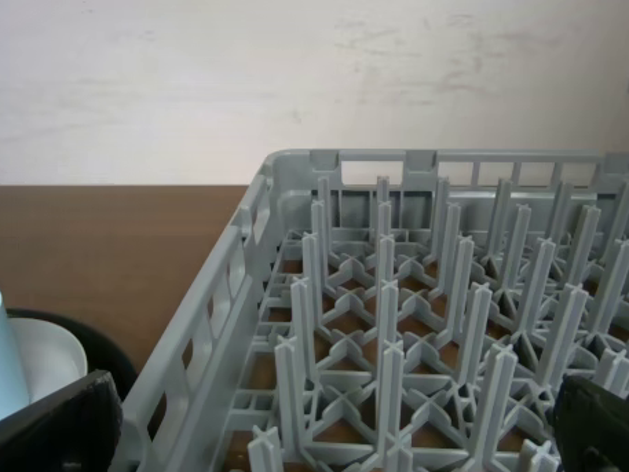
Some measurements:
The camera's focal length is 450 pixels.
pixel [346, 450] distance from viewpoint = 0.250 m.
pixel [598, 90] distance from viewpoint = 0.537 m.
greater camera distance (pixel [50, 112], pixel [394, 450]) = Pixel [50, 112].
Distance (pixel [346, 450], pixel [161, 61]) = 0.513 m.
